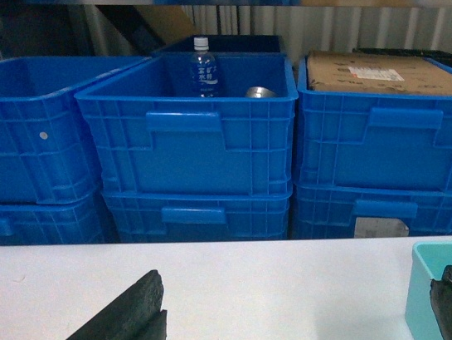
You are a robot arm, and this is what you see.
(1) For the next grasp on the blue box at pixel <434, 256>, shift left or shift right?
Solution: My answer: right.
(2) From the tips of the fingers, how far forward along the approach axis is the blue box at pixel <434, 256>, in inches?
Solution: Roughly 8.2 in.
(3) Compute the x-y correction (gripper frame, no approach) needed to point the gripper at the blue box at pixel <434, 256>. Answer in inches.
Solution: Move the gripper 6.7 in right and 6.8 in down.
